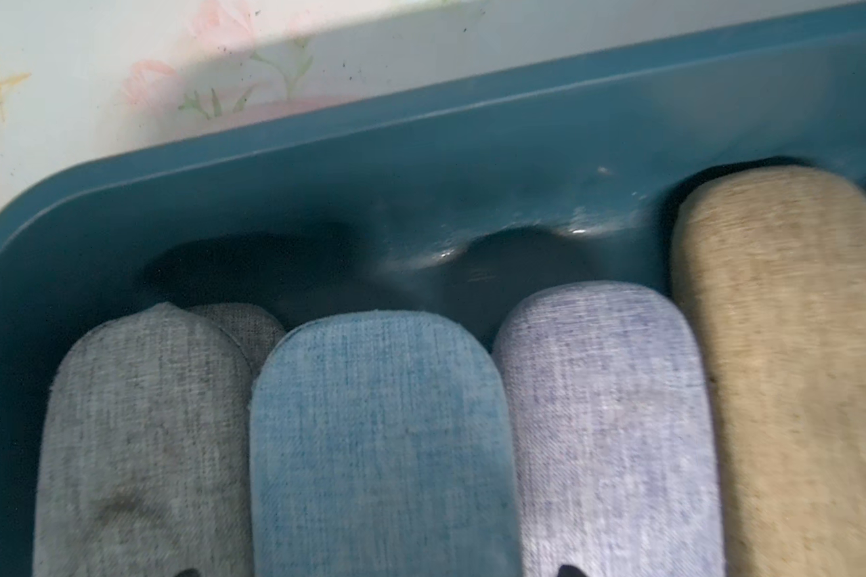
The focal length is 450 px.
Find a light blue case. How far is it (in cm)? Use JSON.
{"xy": [376, 443], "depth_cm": 9.5}
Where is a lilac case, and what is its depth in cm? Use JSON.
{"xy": [607, 430], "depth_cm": 12.6}
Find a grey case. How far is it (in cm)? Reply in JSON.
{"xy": [143, 443], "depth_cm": 11.0}
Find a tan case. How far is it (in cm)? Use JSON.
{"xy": [810, 408], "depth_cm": 12.7}
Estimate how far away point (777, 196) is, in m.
0.14
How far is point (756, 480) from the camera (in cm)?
12.6
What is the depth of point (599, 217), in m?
0.16
